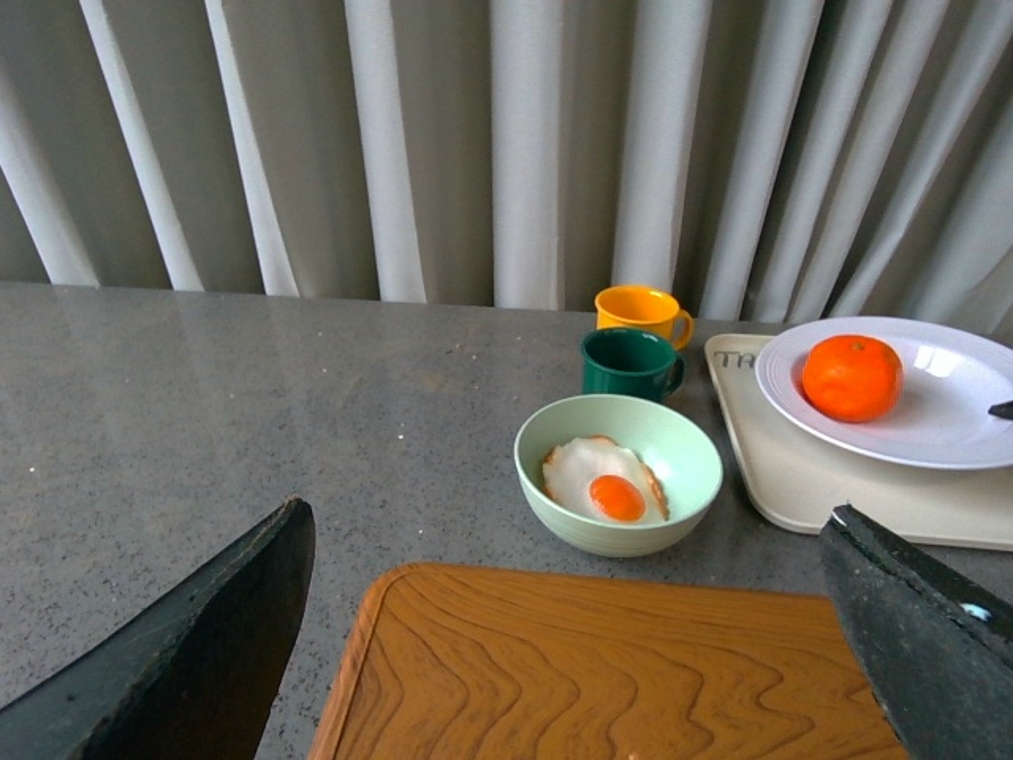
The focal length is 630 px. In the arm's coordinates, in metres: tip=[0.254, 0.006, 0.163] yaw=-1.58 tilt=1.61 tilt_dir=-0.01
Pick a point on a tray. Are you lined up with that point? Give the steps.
Tray: at (796, 475)
Going straight down, the gripper lands: below the image
Offset right in the image ≈ 0.217 m
Offset up in the image ≈ 0.305 m
Image right, in the arm's axes = (cos(yaw), sin(yaw)) = (cos(-1.58), sin(-1.58)) = (-0.009, -1.000)
Image up, in the arm's axes = (-sin(yaw), cos(yaw)) = (1.000, -0.009)
Move = offset right * image right + offset up * image up = 0.217 * (-0.009, -1.000) + 0.305 * (1.000, -0.009) = (0.303, -0.220) m
Goal = tip + move = (0.254, 0.006) + (0.303, -0.220) = (0.557, -0.214) m
Distance to move = sqrt(0.303^2 + (-0.220)^2) = 0.374 m
Lined up (within 0.02 m)? 0.374 >= 0.02, so no
